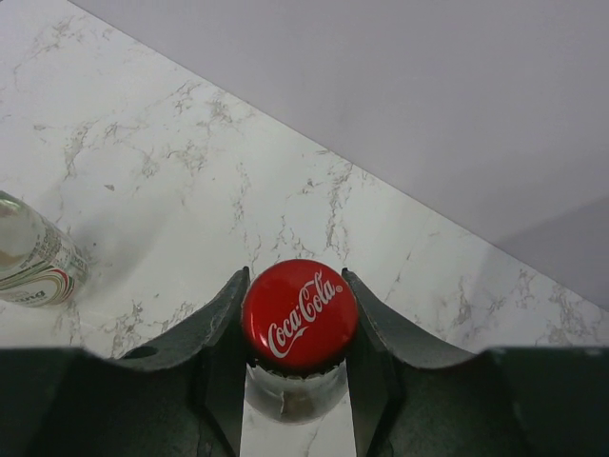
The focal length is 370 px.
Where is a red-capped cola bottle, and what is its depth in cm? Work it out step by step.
Pixel: (299, 305)
Opposite edges: (247, 341), (350, 341)
Apparent span = 350 - 247 = 103 px
True span ≈ 2.7 cm
Depth = focal length * true span / apparent span = 370 * 2.7 / 103 = 9.7 cm
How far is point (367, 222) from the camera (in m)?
0.39
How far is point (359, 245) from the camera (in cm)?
37.7
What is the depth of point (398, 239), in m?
0.38
